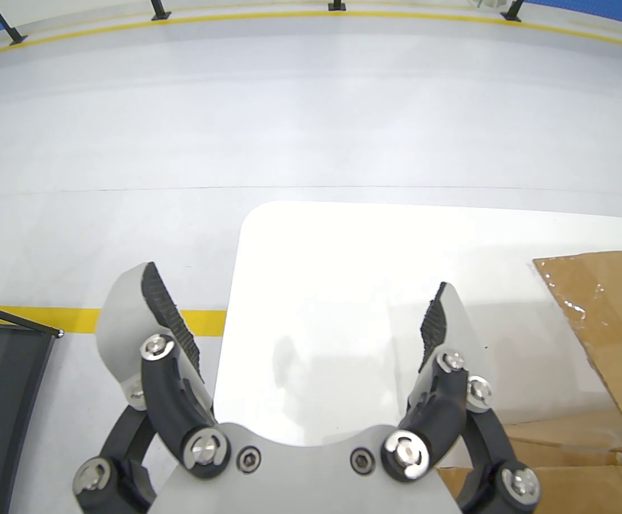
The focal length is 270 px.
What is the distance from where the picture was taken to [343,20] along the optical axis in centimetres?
203.2

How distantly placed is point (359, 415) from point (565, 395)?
0.222 metres

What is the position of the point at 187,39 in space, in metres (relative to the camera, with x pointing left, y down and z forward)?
(0.895, -1.573, 1.920)

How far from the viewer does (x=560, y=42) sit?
2005 millimetres

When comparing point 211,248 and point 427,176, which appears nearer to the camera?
point 211,248

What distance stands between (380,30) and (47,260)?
2.475m

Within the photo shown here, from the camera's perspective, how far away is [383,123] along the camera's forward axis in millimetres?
1485

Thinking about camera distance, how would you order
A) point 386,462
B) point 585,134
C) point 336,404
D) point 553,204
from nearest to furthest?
point 386,462 < point 336,404 < point 553,204 < point 585,134

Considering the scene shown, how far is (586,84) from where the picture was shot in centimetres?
174.1

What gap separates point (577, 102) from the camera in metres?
1.635

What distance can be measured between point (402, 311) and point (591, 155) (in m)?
1.913

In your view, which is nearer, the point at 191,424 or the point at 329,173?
the point at 191,424

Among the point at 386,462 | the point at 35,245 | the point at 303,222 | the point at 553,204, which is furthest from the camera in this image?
the point at 553,204

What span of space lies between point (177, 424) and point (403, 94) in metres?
1.924

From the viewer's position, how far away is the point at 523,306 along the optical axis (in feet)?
1.024

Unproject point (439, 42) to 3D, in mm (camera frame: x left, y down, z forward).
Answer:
(-896, -1497, 1894)

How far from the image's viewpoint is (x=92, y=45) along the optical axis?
1925 millimetres

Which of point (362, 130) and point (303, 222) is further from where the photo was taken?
point (362, 130)

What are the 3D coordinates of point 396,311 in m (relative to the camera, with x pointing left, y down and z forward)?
(-0.097, 0.062, 0.307)

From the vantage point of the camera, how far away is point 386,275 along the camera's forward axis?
0.328 metres

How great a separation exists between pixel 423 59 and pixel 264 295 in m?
2.140

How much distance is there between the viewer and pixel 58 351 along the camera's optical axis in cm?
90.2

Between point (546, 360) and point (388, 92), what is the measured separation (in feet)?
5.656
